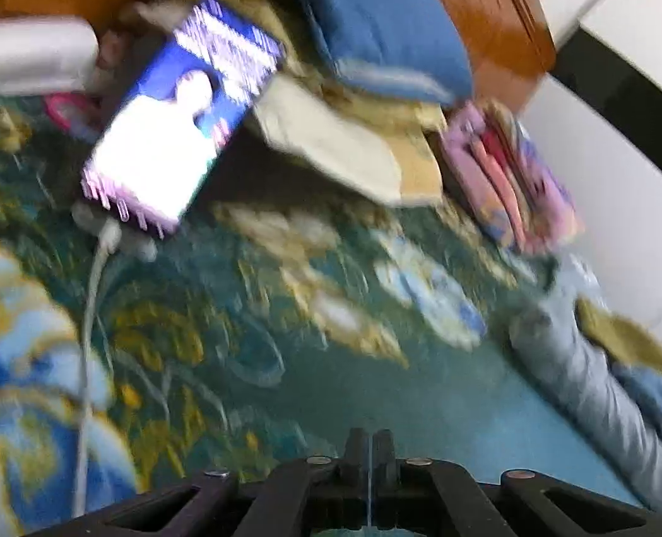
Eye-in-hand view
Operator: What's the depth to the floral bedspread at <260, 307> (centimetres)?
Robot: approximately 35.8 cm
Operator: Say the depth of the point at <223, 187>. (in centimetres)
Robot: approximately 44.1 cm
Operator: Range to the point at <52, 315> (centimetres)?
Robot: approximately 21.9 cm
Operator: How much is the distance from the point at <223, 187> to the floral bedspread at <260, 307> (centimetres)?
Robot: approximately 14.5 cm
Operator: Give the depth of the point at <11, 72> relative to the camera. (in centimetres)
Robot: approximately 31.7 cm
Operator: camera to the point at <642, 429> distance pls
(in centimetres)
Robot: approximately 50.5 cm
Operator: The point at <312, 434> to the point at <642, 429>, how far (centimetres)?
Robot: approximately 49.5 cm
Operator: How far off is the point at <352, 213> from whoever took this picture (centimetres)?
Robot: approximately 63.5 cm
